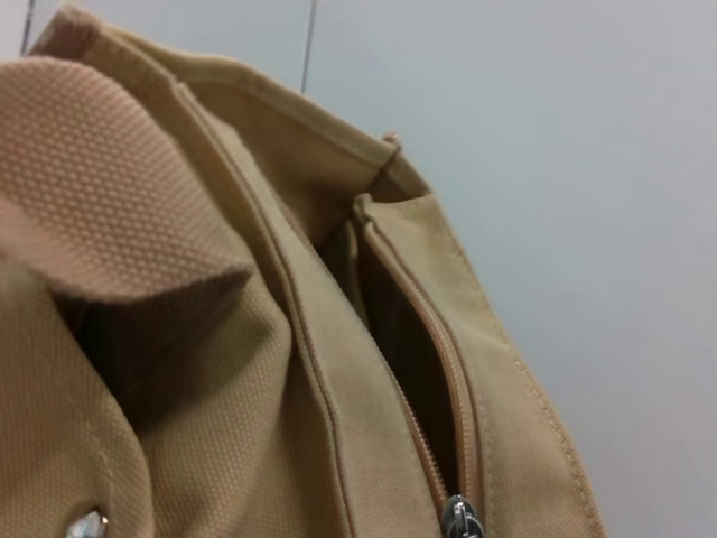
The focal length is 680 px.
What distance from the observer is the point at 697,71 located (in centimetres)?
45.9

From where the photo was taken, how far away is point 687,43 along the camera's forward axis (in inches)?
18.19

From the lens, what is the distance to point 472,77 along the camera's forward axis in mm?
521

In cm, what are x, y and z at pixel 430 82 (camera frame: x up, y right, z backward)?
(14.8, 5.1, -53.5)

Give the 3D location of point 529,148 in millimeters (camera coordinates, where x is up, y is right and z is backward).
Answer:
(89, 119, -495)

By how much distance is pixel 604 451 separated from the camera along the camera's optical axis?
456 mm

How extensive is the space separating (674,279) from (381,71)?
0.902 feet

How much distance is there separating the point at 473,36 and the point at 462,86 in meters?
0.040

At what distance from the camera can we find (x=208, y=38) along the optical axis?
0.641 m

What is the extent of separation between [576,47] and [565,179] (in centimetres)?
9.6

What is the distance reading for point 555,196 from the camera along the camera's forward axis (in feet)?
1.588

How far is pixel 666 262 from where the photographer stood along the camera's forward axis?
45.6cm

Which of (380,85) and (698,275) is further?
(380,85)

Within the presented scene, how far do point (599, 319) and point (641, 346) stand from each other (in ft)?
0.101

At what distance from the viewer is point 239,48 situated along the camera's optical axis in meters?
0.622

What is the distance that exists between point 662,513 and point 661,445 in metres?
0.043

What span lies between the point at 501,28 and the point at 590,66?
2.97 inches

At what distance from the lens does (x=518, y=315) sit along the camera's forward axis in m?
0.484

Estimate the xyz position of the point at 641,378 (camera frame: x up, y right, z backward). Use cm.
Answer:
(-7.1, 18.2, -45.1)
